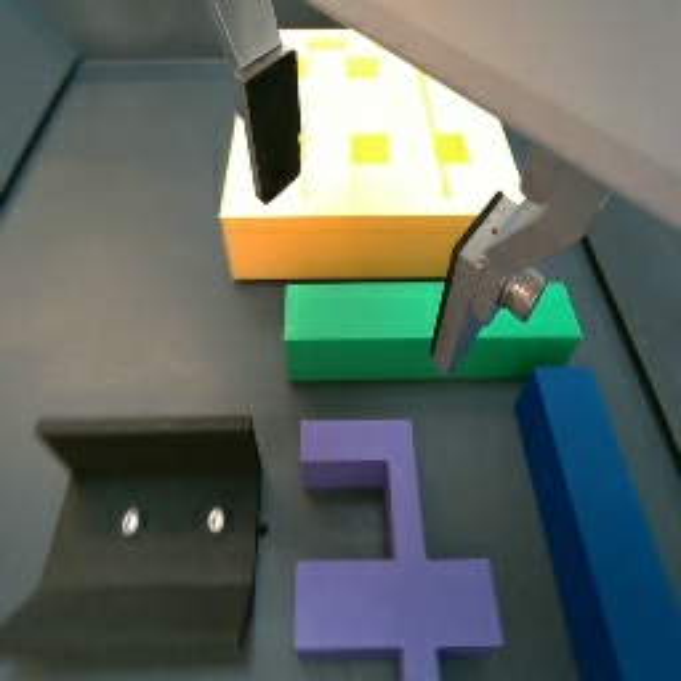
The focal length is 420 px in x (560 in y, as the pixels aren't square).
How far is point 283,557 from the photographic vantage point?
244 mm

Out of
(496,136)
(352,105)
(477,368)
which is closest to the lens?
(477,368)

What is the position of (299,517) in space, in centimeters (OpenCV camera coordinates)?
(-2.1, 8.2, 25.5)

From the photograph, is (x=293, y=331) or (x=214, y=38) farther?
(x=214, y=38)

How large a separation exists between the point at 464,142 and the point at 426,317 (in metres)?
0.141

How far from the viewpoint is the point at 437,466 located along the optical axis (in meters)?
0.271

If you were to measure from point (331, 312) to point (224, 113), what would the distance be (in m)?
0.277

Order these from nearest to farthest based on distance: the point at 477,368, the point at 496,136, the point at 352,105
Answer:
the point at 477,368 < the point at 496,136 < the point at 352,105

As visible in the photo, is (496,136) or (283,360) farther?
(496,136)

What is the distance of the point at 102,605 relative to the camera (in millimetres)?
214

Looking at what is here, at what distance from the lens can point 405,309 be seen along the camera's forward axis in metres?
0.284

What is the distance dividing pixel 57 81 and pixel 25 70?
32mm

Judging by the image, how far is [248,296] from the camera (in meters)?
0.337

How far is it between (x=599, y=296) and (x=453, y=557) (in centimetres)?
21.7

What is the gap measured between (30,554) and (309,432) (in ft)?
0.567

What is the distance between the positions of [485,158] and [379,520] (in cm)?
23.1

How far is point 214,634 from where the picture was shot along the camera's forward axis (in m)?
0.192

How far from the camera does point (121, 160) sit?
41.9cm

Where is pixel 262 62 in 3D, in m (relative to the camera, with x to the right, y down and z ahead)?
(-0.024, -0.071, 0.140)

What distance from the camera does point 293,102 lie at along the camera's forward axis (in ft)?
0.497

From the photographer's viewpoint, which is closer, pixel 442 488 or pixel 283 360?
pixel 442 488

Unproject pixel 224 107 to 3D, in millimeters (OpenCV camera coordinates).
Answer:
(-122, -197, 467)

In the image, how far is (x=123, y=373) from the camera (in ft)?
0.988
